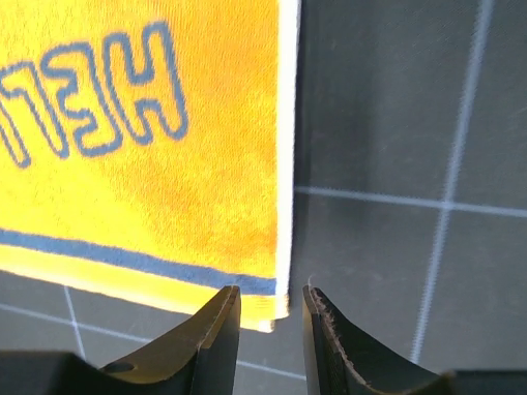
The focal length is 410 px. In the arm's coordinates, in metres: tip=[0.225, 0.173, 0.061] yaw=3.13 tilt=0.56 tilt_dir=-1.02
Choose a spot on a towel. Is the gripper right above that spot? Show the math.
Towel: at (120, 129)
Where the gripper would land: (304, 247)
Error right in the image ~ -0.086 m
Error up in the image ~ 0.052 m
Image right, in the arm's axes = (cos(yaw), sin(yaw)) = (cos(3.13), sin(3.13)) = (-1.000, 0.012)
Image up, in the arm's axes = (-sin(yaw), cos(yaw)) = (-0.012, -1.000)
Move = error right * image right + error up * image up = -0.086 * (-1.000, 0.012) + 0.052 * (-0.012, -1.000) = (0.085, -0.053) m
Goal = tip + move = (0.225, 0.173) + (0.085, -0.053) = (0.310, 0.120) m
Distance to move = sqrt(0.085**2 + (-0.053)**2) = 0.100 m
Lined up (within 0.02 m)? 0.100 >= 0.02, so no
